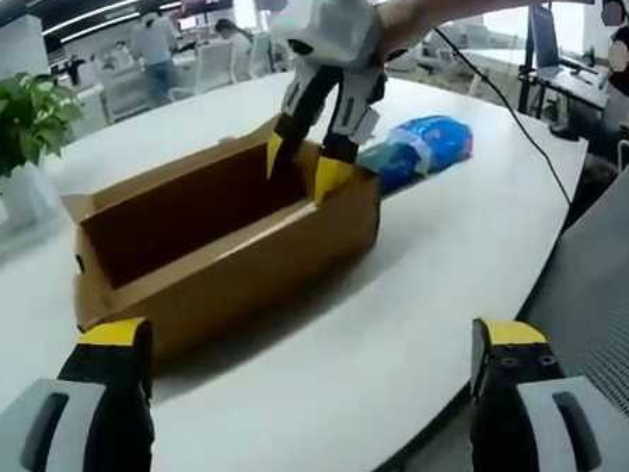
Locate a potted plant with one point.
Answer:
(0, 137)

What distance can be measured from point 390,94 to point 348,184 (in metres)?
0.661

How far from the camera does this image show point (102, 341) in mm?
85

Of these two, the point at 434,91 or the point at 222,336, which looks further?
the point at 434,91

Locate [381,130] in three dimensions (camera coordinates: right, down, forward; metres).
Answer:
(0.139, -0.211, 0.570)

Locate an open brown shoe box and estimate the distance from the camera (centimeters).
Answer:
[224, 238], 35.0 centimeters

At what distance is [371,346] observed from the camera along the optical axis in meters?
0.240

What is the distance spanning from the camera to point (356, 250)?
0.999ft

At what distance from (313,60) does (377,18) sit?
73mm

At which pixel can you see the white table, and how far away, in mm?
(406, 334), 245 mm

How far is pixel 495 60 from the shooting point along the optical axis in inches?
61.03

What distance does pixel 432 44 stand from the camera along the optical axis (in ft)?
11.647

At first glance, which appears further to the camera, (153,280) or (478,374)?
(153,280)

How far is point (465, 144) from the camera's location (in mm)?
450

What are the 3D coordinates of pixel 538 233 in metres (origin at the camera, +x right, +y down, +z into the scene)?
(0.295, 0.007, 0.312)

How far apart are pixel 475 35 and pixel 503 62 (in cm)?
265.2

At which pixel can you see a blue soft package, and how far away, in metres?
(413, 147), 0.401 metres

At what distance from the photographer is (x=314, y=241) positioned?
25.5 cm

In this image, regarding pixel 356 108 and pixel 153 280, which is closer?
pixel 356 108

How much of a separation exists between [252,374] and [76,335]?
0.212 metres

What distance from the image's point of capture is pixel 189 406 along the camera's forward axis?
20.1cm
